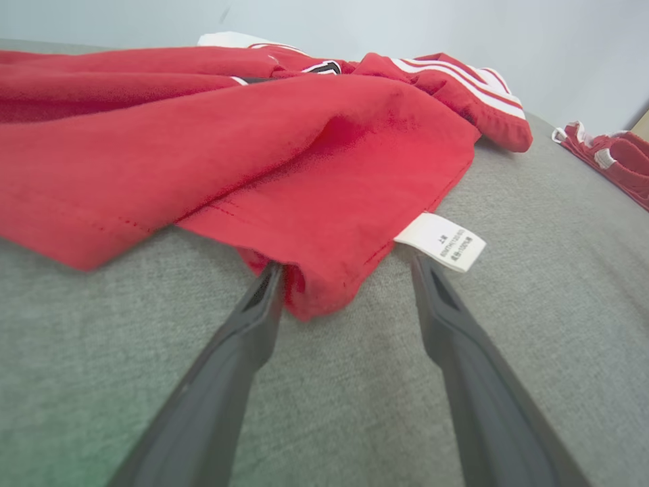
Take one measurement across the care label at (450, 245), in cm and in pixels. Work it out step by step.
True span ≈ 3.2 cm
Opposite edges: (409, 224), (476, 258)
Span in the image = √((476 − 409)² + (258 − 224)²) = 75 px
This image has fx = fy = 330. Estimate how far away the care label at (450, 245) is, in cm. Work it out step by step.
Depth = focal length × true span / span in the image = 330 × 3.2 / 75 = 14.1 cm
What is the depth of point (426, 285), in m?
0.09
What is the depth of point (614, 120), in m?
0.97
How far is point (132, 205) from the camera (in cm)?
10.2
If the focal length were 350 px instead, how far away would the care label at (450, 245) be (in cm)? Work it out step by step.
Depth = focal length × true span / span in the image = 350 × 3.2 / 75 = 14.9 cm
